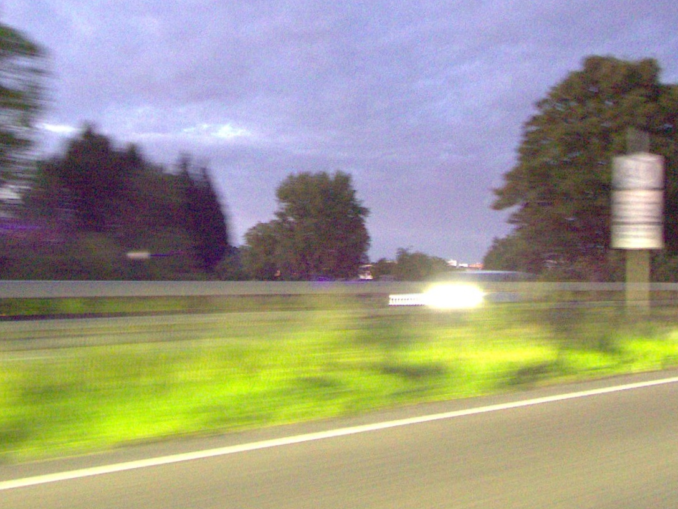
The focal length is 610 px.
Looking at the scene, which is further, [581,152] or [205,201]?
[581,152]

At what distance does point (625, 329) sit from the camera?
39.5 feet

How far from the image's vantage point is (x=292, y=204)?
236 ft

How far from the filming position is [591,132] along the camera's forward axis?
3537cm

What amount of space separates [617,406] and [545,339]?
3466 mm

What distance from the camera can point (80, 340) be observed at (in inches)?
259

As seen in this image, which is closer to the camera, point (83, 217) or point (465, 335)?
point (465, 335)

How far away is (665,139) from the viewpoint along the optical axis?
37.5 meters

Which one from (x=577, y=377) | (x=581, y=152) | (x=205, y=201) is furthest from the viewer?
(x=581, y=152)

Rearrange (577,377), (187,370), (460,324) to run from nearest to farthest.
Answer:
(187,370)
(577,377)
(460,324)

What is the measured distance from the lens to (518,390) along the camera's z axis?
7656 mm

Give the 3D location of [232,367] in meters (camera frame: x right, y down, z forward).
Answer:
(-1.22, 1.24, 6.86)

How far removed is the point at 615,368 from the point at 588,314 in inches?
95.1

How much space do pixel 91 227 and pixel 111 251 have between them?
5.67 metres

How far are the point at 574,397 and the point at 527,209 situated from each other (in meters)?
30.2

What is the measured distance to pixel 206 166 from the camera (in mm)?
30262

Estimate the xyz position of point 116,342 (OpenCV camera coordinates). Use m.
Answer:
(-2.59, 0.98, 6.86)

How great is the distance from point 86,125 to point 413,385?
2403 centimetres

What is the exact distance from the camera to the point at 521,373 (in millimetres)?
8579

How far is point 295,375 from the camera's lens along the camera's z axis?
6354 mm

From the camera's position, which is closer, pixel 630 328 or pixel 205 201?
pixel 630 328

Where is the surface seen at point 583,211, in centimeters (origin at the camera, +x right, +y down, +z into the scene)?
(1317, -226, 3588)

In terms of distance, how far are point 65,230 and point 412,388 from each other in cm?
2198
